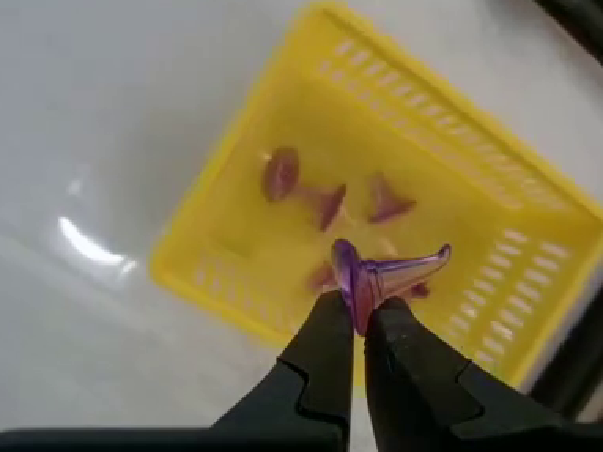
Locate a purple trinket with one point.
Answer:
[389,273]

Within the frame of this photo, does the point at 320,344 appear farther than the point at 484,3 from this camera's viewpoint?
No

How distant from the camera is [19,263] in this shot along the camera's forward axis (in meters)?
0.217

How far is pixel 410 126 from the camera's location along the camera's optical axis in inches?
8.75

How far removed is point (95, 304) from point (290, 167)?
0.104m

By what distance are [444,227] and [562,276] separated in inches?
2.28

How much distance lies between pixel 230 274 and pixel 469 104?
4.71 inches

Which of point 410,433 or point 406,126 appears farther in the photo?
point 406,126

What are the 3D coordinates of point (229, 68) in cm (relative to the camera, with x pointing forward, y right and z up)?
(22.2, -3.1, 6.7)

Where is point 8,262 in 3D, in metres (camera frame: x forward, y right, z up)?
(0.216, -0.122, -0.015)

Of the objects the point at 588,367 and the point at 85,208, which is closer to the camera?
the point at 85,208

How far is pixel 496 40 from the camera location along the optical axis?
24.2cm

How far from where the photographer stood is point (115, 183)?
21.9cm

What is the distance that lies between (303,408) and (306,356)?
0.049 feet

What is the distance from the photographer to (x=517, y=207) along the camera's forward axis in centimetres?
23.8

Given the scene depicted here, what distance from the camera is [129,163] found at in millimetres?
219

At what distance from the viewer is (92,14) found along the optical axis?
0.209 metres

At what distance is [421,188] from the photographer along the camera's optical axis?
24.1cm
